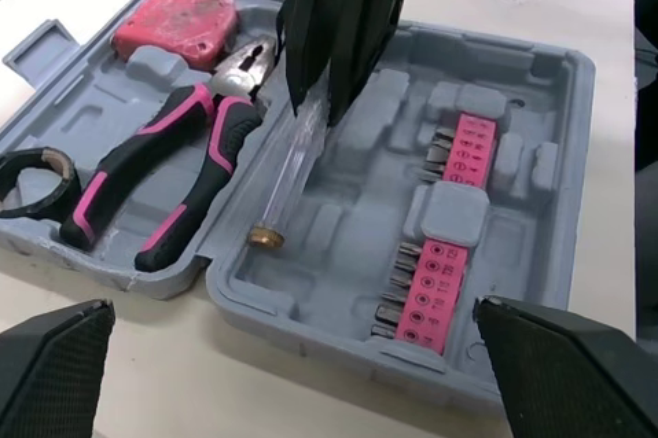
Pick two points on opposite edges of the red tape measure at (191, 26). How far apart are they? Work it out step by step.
Actual span ≈ 6.5 cm
Edge pixels: (125, 18), (235, 32)
Apparent span = √((235 − 125)² + (32 − 18)²) = 111 px
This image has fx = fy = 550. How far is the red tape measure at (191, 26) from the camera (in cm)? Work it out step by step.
Distance from the camera = focal length × actual span / apparent span = 550 × 6.5 / 111 = 32.2 cm
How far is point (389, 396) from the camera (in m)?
0.185
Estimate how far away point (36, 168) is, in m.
0.256
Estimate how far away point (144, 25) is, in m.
0.305
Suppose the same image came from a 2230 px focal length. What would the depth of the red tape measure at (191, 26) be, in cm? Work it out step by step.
Distance from the camera = focal length × actual span / apparent span = 2230 × 6.5 / 111 = 130.6 cm
